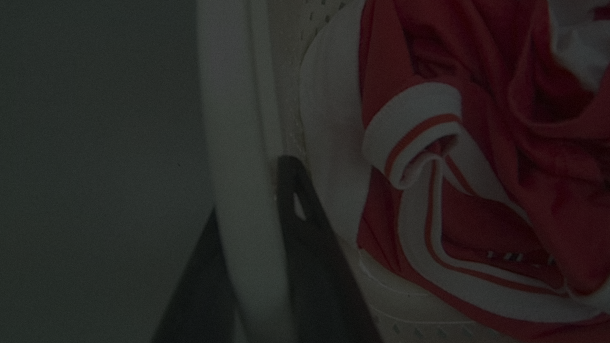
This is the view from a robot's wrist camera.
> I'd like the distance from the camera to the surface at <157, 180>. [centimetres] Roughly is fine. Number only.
28
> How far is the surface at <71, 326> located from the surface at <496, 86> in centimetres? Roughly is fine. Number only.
36
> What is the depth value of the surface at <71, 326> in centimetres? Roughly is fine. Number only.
33
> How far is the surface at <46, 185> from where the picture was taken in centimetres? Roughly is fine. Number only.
33
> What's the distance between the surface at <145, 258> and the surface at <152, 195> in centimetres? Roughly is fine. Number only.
5
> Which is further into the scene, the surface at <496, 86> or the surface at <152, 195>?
surface at <152, 195>
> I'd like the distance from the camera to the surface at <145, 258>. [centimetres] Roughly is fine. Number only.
30
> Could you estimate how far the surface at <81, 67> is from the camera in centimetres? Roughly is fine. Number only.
33
